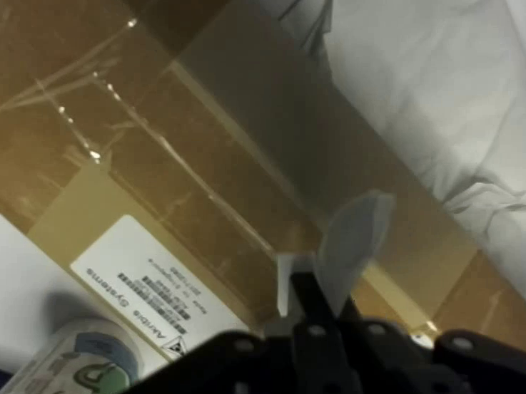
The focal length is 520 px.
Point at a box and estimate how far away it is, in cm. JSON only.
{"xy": [114, 107], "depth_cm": 18.3}
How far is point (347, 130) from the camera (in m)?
0.189
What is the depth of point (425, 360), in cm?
11.9
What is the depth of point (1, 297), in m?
0.315
